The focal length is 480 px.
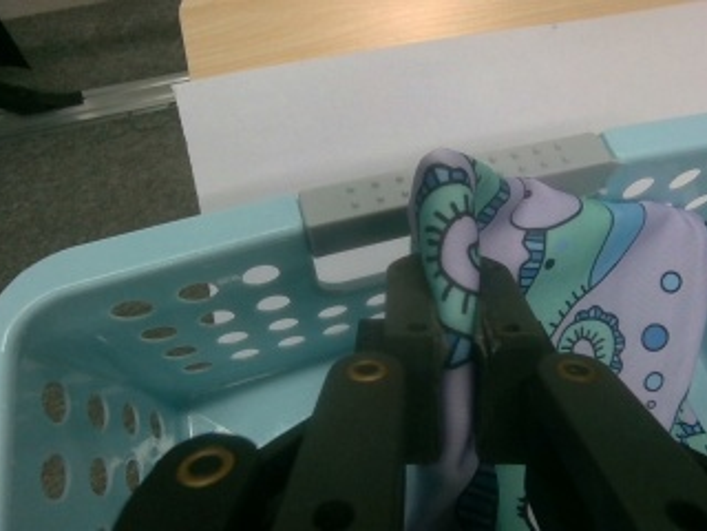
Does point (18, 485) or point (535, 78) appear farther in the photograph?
point (535, 78)

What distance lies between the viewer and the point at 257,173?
215 millimetres

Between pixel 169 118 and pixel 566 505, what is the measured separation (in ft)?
3.771

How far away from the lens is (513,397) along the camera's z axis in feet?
0.253

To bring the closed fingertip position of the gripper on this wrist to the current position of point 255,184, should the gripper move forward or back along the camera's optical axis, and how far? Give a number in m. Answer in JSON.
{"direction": "forward", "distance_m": 0.101}

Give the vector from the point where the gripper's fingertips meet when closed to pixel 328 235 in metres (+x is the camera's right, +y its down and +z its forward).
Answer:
(-0.026, -0.015, 0.002)

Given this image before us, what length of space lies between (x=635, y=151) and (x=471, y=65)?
0.141 m

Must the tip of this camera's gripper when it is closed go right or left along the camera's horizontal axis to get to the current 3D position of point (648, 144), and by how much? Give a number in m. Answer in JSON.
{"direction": "right", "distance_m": 0.057}

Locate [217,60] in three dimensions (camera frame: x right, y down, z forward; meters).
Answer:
(-0.075, -0.114, 0.274)

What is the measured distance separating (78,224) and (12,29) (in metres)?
0.573

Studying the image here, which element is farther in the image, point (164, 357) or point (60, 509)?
point (164, 357)

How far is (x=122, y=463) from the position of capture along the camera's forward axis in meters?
0.131

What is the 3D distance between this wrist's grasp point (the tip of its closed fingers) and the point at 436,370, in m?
0.035

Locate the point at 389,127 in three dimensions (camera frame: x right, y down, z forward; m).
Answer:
(0.018, -0.065, 0.224)

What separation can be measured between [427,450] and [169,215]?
0.984 metres

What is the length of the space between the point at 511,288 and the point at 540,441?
0.030m

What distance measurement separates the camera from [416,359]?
7.9cm

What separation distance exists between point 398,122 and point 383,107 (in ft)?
0.038

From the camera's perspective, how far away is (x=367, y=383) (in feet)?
0.230

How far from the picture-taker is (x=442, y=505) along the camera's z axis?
85mm

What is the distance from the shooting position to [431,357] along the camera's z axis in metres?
0.078

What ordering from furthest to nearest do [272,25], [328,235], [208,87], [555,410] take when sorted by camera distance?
[272,25], [208,87], [328,235], [555,410]

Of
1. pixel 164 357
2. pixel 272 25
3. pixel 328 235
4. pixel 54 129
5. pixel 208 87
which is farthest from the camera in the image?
pixel 54 129

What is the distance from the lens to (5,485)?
92 millimetres

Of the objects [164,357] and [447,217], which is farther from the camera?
[164,357]

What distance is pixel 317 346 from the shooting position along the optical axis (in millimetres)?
169

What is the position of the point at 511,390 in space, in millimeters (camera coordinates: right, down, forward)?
(26, 21, 77)
